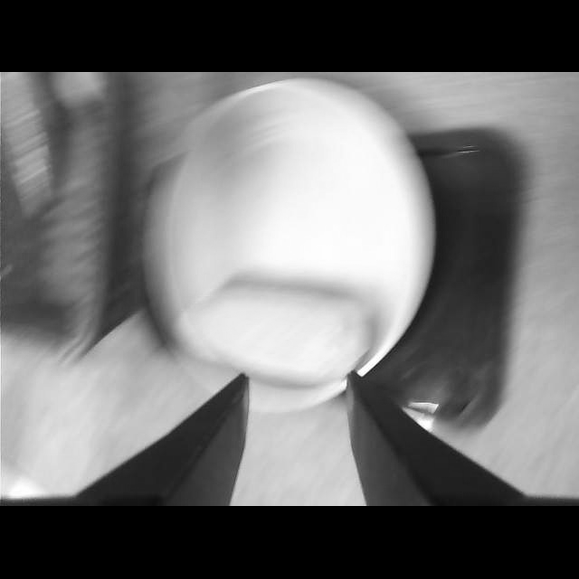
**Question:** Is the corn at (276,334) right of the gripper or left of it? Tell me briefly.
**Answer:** Measured against the claw, the corn at (276,334) lies left.

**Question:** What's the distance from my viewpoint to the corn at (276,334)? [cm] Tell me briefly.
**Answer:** The camera sees the corn at (276,334) at a depth of 23.6 cm.

